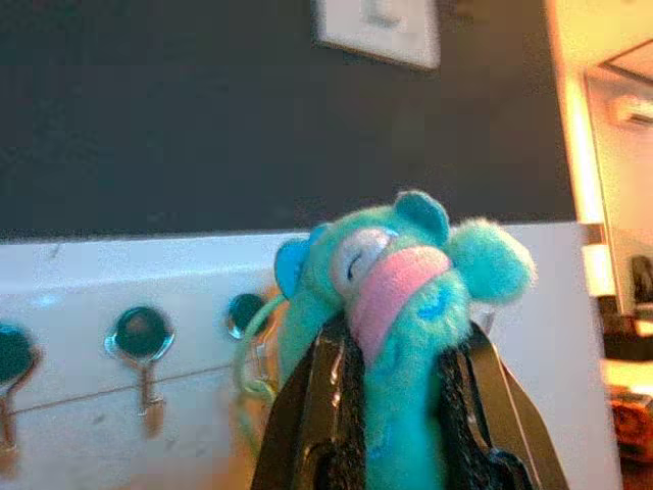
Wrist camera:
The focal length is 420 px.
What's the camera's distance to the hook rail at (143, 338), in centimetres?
17.1
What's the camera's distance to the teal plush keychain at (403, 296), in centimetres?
8.3
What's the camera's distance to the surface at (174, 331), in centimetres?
17.8
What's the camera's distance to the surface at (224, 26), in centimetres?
22.8
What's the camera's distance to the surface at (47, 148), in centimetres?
17.3
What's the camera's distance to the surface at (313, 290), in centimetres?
11.1
